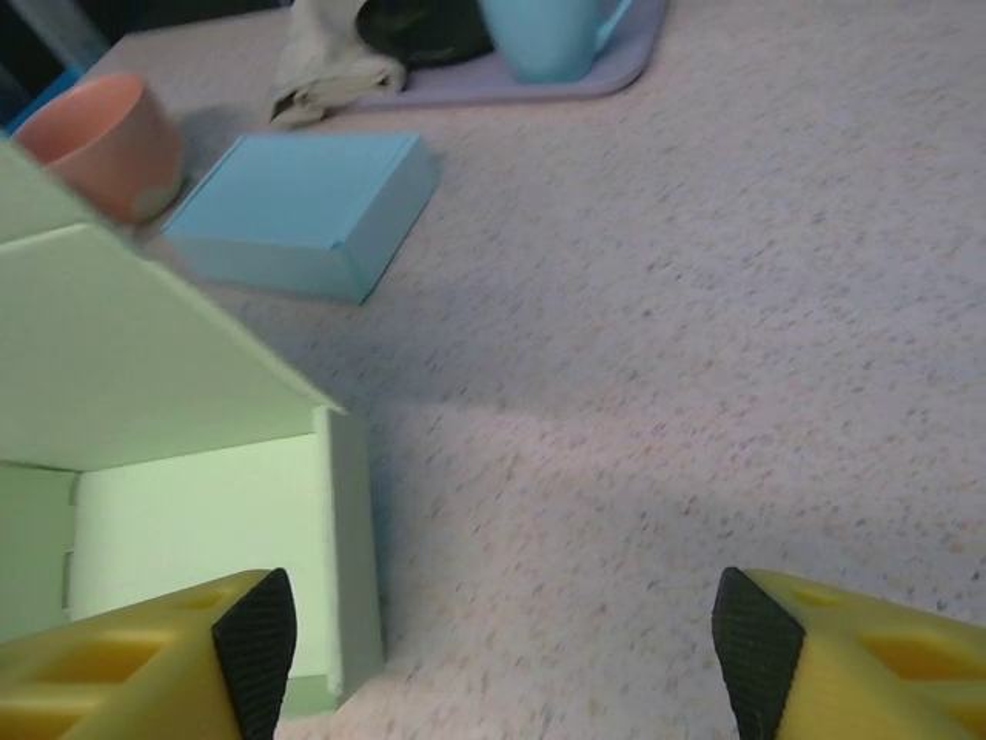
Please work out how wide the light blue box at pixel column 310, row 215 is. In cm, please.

16

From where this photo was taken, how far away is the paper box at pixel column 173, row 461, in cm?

29

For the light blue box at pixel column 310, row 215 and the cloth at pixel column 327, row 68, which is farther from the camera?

cloth

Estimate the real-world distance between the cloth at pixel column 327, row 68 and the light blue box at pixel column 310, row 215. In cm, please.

22

